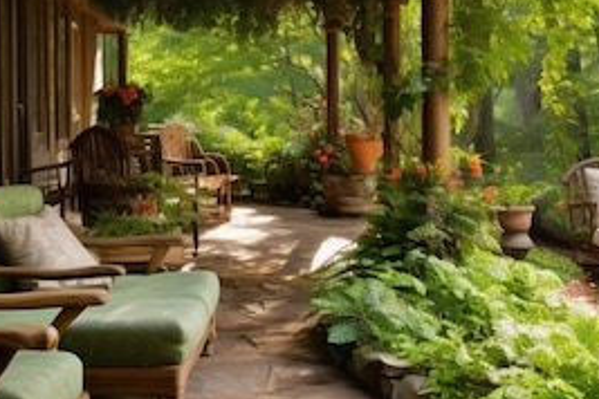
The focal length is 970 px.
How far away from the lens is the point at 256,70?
565 inches

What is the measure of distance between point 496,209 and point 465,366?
255cm

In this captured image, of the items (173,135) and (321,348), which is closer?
(321,348)

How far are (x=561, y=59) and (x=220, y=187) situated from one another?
4647mm

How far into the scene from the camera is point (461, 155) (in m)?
6.64

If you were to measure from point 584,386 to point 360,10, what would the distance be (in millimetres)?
4743

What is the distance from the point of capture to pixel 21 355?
9.91ft

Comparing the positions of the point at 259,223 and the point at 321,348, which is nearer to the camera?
the point at 321,348

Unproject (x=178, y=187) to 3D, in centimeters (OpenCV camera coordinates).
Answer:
(-85, -9, 676)

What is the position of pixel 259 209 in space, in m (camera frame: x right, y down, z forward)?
(-0.48, 0.11, 11.26)

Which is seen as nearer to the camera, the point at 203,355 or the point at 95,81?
the point at 203,355

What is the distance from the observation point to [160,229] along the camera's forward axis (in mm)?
5796

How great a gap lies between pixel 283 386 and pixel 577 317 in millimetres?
1264

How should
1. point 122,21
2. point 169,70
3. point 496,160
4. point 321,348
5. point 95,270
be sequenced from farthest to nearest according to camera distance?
point 169,70, point 496,160, point 122,21, point 321,348, point 95,270

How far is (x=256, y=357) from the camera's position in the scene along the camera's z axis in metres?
4.71

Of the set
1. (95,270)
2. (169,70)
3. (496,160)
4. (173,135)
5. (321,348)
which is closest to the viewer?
(95,270)

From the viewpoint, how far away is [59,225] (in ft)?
14.3

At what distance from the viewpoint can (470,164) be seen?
6.00 metres

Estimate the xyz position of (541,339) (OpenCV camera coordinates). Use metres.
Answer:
(0.89, 0.51, 3.73)

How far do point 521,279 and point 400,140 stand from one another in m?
2.36

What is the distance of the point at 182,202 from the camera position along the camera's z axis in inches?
264

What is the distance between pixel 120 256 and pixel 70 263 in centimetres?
82

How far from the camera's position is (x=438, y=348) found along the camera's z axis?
3.92 metres
